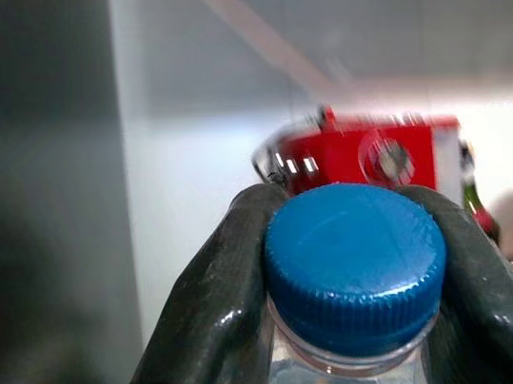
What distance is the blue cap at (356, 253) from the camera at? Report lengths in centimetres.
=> 6.4 cm
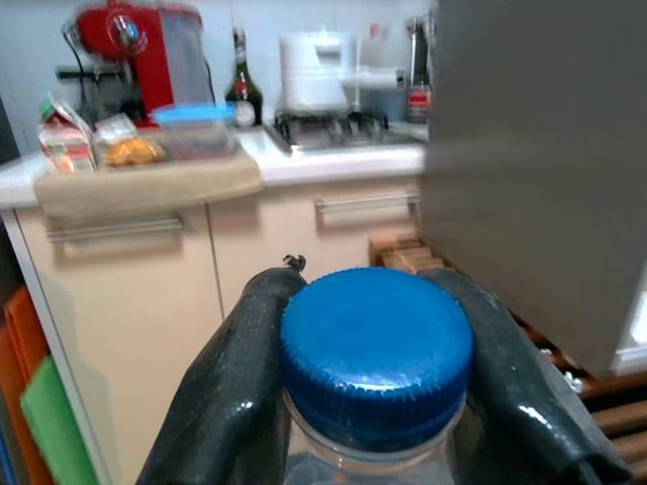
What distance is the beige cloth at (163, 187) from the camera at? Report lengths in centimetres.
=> 62.9 cm
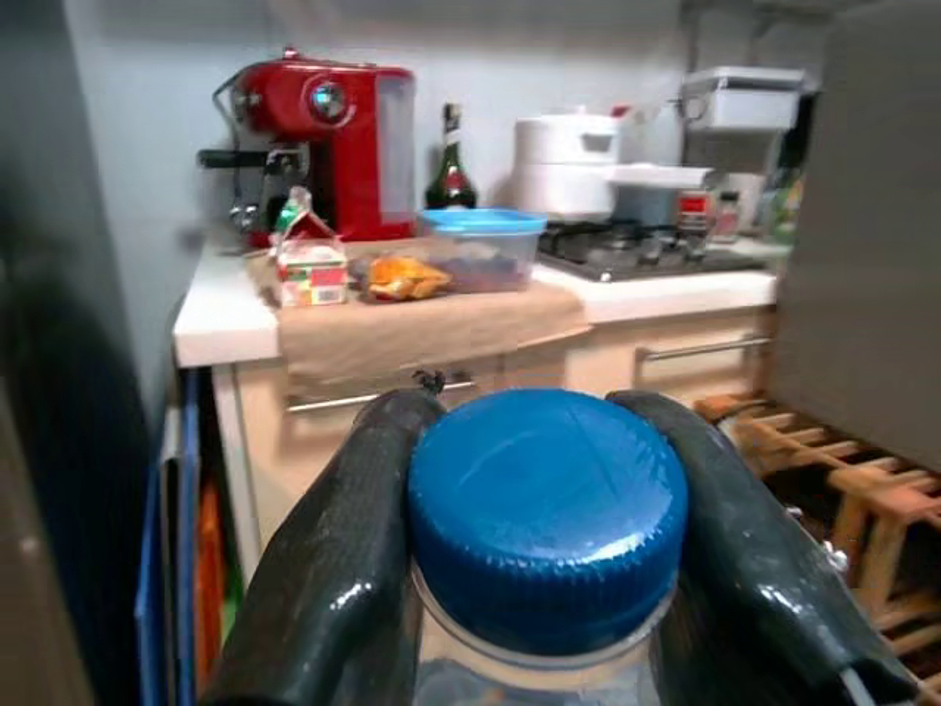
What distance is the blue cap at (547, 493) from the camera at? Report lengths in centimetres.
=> 6.5 cm
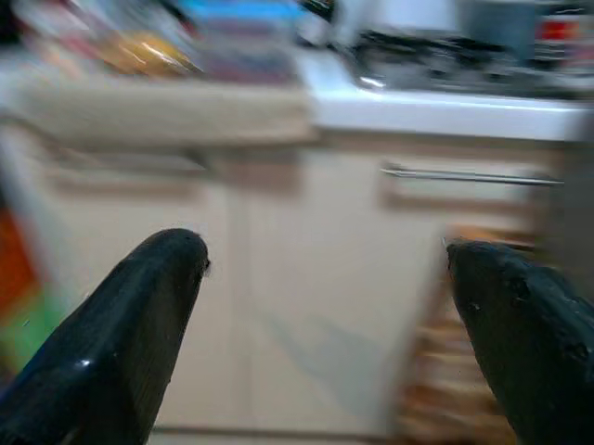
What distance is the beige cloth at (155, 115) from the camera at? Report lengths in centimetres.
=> 40.2 cm
